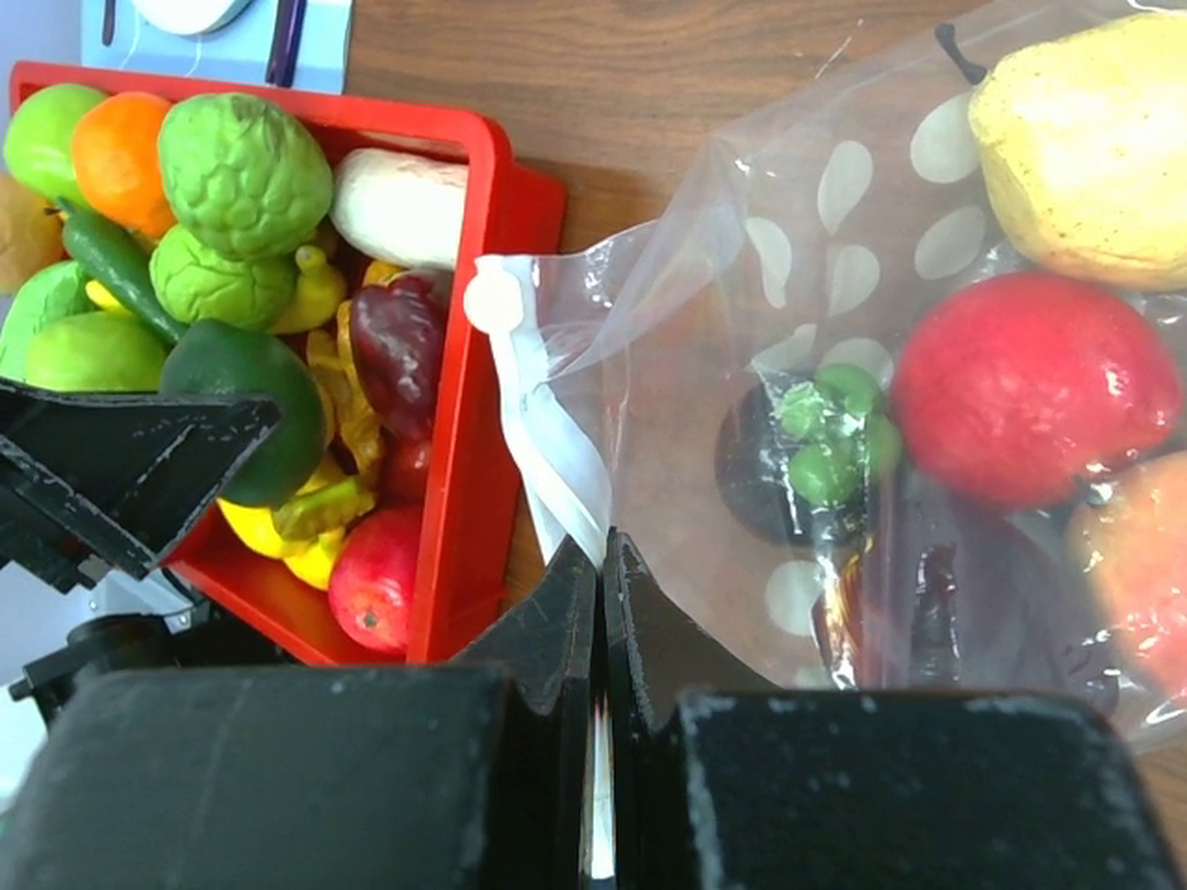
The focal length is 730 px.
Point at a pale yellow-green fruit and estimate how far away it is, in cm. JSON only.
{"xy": [1078, 119], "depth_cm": 22.1}
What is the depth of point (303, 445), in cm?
33.7
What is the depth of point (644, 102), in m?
0.332
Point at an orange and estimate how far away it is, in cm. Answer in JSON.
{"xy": [114, 149], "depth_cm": 36.9}
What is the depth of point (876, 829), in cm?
3.0
